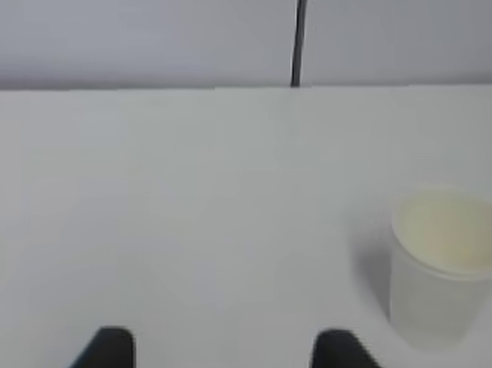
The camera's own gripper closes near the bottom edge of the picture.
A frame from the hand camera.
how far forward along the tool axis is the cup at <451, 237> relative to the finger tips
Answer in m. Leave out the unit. 0.284
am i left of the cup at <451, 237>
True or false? true
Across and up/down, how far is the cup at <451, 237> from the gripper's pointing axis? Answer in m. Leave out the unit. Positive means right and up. (0.131, -0.118)
